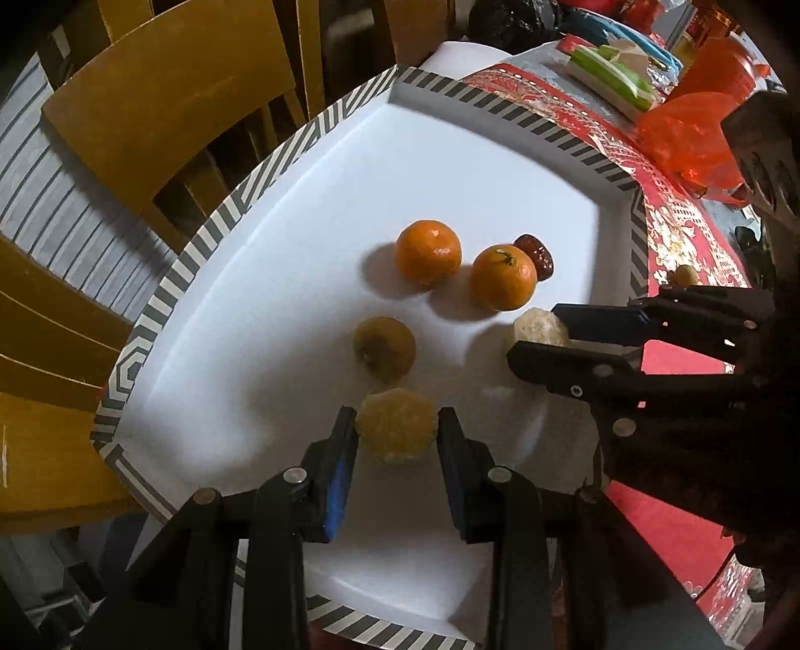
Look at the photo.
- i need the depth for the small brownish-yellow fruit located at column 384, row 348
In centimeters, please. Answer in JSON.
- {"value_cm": 12}
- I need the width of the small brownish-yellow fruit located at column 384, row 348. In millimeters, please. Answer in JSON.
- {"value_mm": 29}
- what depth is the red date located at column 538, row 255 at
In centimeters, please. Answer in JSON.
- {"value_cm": 16}
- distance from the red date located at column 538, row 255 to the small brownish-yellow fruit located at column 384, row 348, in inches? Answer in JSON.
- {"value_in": 4}
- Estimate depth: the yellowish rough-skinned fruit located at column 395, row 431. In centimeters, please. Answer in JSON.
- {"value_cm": 11}
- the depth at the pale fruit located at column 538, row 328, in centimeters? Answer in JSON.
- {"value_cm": 14}
